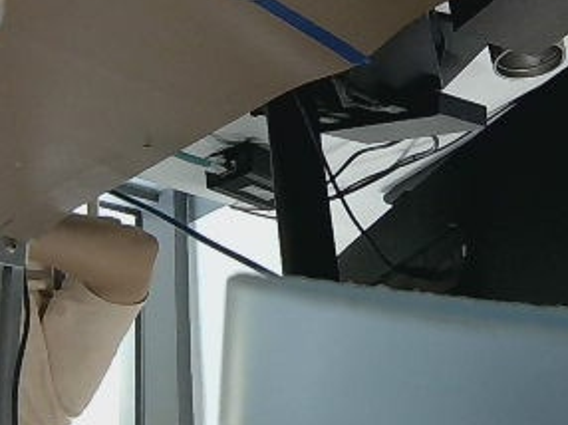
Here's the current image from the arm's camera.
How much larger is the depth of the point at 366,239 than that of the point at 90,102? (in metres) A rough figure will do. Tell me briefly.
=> 0.16 m.
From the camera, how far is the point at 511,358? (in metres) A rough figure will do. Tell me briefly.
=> Maybe 0.10 m.
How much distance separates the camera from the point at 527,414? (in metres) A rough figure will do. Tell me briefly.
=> Estimated at 0.10 m.
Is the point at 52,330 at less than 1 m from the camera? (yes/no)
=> No
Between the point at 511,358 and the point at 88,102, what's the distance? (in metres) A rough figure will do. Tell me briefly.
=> ~0.53 m
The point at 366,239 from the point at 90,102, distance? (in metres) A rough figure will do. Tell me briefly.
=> approx 0.27 m
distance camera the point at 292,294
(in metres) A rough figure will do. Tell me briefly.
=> The camera is 0.11 m from the point at 292,294.
